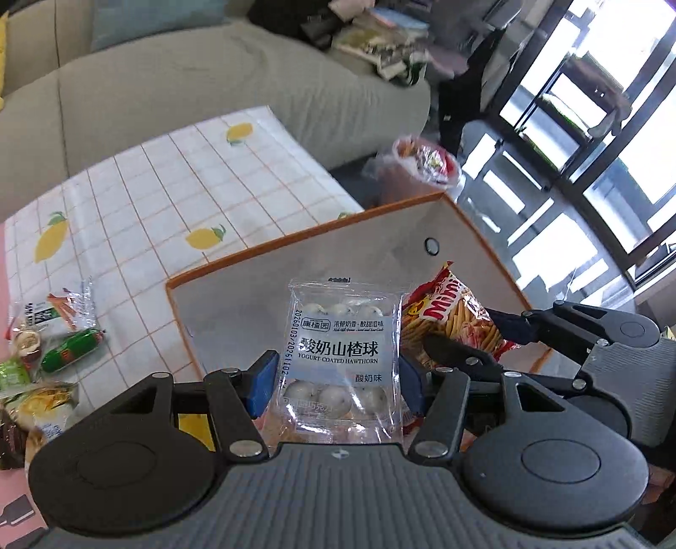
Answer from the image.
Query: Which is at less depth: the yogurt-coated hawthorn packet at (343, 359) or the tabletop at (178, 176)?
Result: The yogurt-coated hawthorn packet, I think.
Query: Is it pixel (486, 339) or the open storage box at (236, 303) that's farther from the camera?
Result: The open storage box at (236, 303) is further.
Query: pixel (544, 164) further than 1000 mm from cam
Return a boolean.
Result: true
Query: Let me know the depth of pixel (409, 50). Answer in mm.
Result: I'd say 742 mm.
